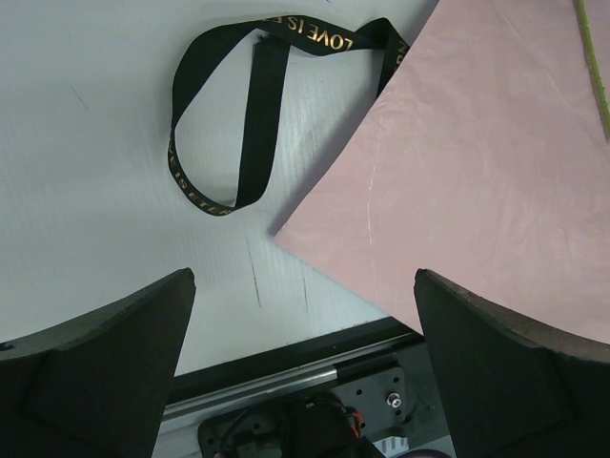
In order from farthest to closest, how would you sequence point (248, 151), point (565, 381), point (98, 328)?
point (248, 151) > point (98, 328) > point (565, 381)

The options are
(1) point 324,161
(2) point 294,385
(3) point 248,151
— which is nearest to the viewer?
(3) point 248,151

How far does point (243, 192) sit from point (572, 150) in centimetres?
33.0

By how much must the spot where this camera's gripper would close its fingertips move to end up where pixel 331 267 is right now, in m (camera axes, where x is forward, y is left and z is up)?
(0.159, -0.032, -0.016)

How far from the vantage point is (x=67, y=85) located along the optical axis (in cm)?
23.0

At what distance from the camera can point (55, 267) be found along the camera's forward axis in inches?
9.90

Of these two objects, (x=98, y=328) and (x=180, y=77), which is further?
(x=180, y=77)

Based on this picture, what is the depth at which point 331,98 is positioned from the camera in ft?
0.914

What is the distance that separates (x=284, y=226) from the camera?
11.37 inches

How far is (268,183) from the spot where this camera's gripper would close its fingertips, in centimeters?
14.2

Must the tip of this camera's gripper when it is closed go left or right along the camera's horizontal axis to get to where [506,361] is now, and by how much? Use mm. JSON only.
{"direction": "right", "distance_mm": 47}

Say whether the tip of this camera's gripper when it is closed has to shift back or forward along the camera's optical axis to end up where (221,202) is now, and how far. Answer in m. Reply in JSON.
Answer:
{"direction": "forward", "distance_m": 0.124}

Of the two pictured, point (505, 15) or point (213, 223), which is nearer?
point (213, 223)

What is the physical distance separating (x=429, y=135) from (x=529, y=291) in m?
0.216

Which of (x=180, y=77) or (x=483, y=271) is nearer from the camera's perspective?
(x=180, y=77)

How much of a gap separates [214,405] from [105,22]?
29.5 cm

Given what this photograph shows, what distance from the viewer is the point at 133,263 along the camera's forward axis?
0.870 ft

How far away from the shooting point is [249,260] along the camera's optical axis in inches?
11.40

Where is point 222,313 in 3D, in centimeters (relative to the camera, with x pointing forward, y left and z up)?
(29.4, 6.0, -6.9)

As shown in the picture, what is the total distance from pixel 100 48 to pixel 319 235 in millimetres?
197

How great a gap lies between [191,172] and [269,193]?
6.0 cm

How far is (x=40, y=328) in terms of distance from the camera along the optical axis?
0.258 meters

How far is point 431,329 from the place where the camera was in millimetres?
121

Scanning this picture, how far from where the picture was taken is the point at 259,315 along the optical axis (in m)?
0.304

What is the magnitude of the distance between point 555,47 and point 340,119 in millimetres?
216

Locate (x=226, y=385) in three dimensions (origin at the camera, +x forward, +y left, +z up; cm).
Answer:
(31.3, 6.0, -13.7)

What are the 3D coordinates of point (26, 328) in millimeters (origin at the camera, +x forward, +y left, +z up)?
(255, 189, -71)
